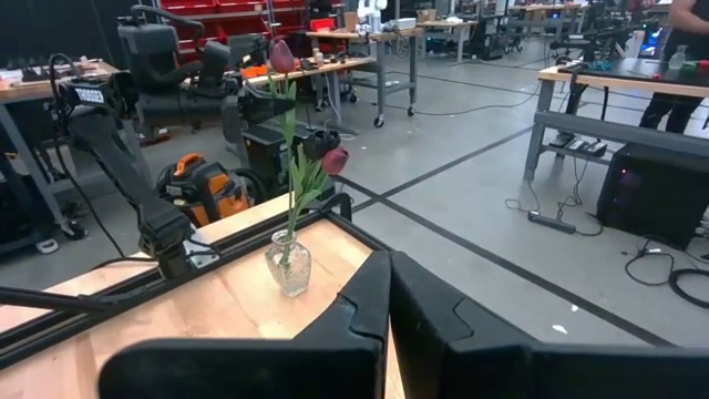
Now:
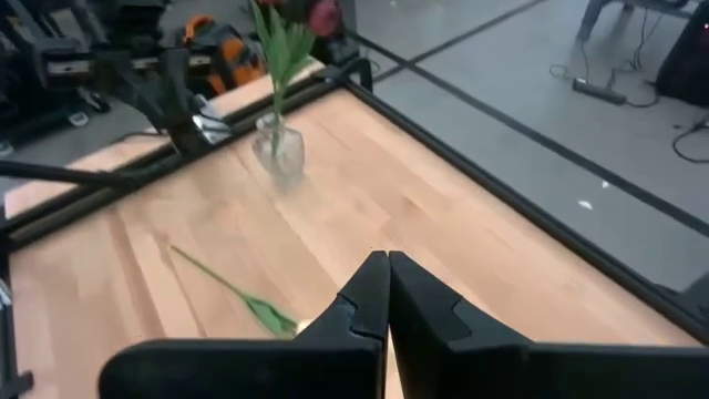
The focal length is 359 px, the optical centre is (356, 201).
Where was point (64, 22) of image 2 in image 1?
[58, 157]
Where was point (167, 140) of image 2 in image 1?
[154, 264]
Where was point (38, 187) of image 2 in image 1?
[2, 315]
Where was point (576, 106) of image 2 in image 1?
[534, 235]
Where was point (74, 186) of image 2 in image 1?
[45, 312]
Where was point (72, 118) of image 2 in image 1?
[41, 245]
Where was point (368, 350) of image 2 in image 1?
on the gripper
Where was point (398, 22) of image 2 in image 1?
[369, 163]
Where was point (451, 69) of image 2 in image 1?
[419, 202]
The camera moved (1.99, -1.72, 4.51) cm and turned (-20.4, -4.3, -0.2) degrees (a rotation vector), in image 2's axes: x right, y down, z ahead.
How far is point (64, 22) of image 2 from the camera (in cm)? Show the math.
Same point in image 1: (58, 157)
Lens distortion: small
Corrected for the turn = (58, 157) rotated by (20.4, 4.3, 0.2) degrees = (71, 21)
Parallax in x = 71 - 64 = 7 px, too small to triangulate
Estimated depth ~ 260.5 cm
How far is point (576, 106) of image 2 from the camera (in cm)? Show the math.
Same point in image 1: (534, 235)
Lens distortion: small
Corrected for the turn = (534, 235) rotated by (20.4, 4.3, 0.2) degrees = (575, 104)
Parallax in y = 104 - 106 = -2 px, too small to triangulate
Estimated depth ~ 203.8 cm
